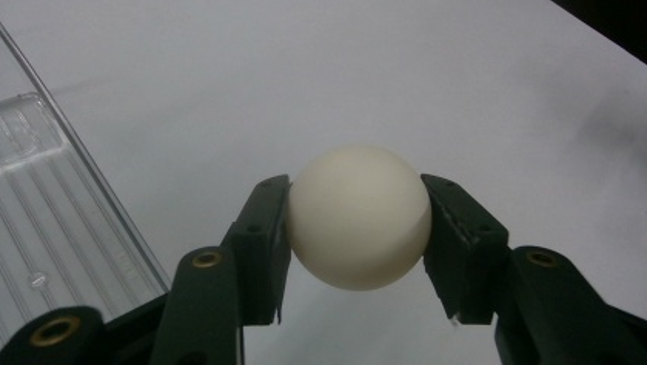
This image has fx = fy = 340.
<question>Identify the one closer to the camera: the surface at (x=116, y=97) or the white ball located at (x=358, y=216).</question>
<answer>It's the white ball located at (x=358, y=216).</answer>
